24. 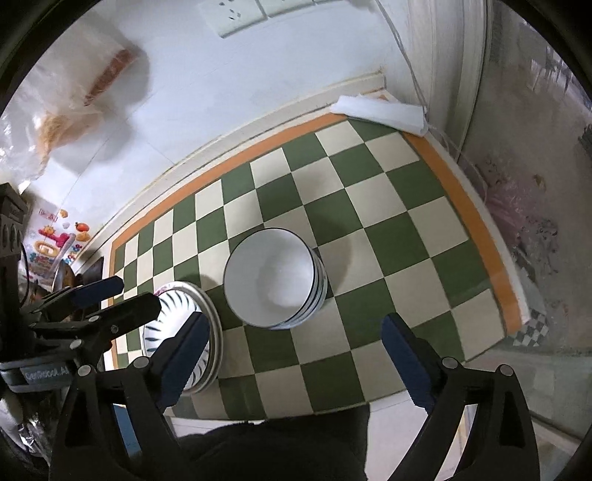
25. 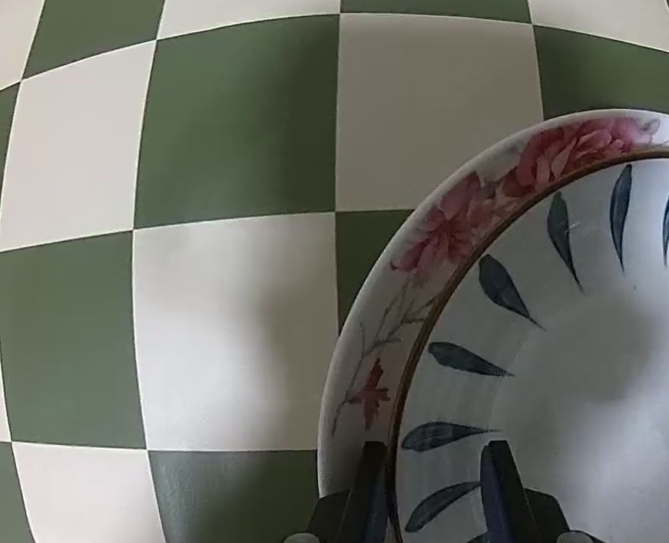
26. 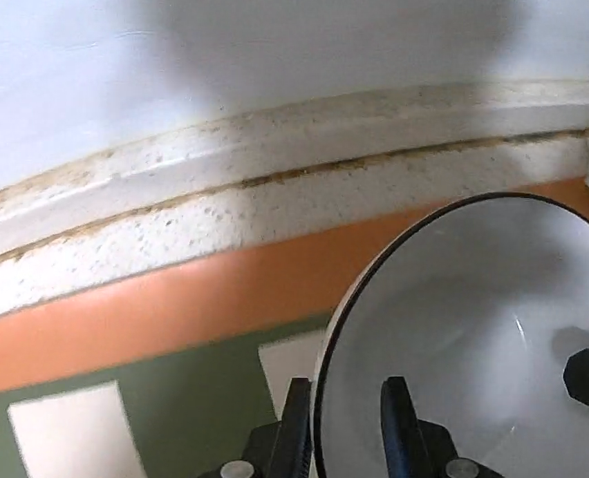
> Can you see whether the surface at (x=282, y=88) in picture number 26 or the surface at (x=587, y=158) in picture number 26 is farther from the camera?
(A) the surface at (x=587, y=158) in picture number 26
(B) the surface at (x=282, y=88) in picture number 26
A
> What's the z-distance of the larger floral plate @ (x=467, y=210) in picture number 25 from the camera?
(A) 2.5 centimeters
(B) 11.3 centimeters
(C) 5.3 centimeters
B
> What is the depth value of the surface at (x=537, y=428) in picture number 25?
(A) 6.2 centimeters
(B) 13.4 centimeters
B
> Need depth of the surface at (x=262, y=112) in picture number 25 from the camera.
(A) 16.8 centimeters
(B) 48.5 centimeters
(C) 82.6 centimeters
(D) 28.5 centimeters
A
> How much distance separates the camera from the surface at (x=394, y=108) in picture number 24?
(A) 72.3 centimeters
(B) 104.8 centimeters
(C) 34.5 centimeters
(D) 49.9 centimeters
C
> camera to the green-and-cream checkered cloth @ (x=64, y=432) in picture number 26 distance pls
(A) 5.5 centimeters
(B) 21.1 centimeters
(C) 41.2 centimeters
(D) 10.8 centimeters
B
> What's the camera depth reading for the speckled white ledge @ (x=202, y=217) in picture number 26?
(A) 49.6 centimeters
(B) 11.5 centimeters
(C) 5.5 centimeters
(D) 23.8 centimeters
D
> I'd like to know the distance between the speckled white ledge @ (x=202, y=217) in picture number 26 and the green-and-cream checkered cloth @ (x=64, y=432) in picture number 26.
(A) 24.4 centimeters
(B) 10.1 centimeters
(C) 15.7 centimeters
C
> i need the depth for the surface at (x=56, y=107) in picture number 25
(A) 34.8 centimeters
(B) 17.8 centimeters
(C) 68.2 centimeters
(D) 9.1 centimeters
B
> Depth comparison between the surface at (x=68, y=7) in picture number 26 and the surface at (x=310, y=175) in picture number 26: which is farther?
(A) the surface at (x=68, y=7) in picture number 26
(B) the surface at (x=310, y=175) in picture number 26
B
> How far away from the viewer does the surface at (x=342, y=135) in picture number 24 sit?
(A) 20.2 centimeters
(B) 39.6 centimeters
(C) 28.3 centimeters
B
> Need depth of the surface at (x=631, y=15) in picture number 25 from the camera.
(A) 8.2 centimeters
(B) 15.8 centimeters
B
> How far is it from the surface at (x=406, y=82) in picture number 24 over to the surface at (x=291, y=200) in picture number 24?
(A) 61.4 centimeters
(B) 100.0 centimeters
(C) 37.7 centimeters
C
